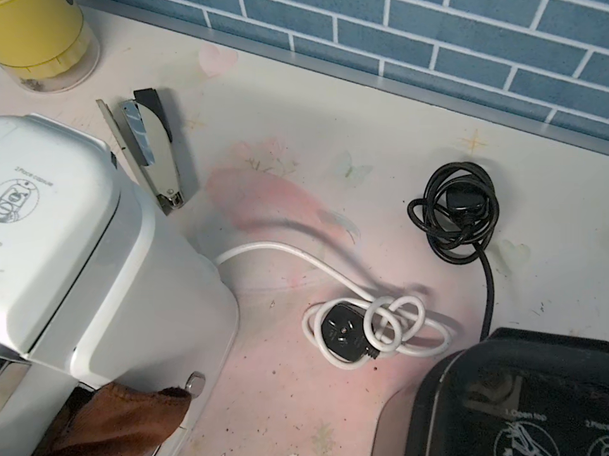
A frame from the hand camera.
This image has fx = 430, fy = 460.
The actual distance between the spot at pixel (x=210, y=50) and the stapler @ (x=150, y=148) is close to 17.1cm.
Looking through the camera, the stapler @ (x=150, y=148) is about 49.6cm away.
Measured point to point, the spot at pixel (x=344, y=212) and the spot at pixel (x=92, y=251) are 29.0cm apart.
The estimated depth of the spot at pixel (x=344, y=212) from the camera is 47.1cm.
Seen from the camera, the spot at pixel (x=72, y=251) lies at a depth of 21.5cm.
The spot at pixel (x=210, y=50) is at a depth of 59.1cm.
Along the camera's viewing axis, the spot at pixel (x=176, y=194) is 47.7cm out.
